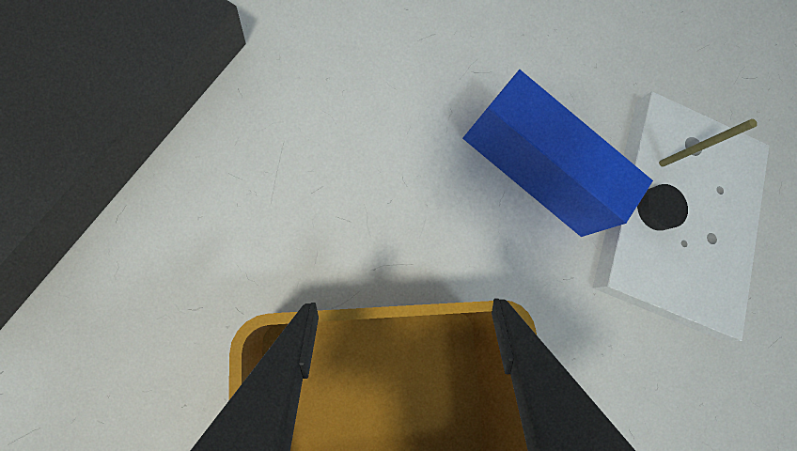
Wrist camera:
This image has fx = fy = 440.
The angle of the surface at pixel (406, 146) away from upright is 90°.
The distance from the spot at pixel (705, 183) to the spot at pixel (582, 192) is 11.7 centimeters.
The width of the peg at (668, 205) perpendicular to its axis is 2.9 centimeters.
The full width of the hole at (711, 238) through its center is 0.8 centimeters.
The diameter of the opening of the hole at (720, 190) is 0.6 centimeters.
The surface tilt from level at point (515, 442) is 90°.
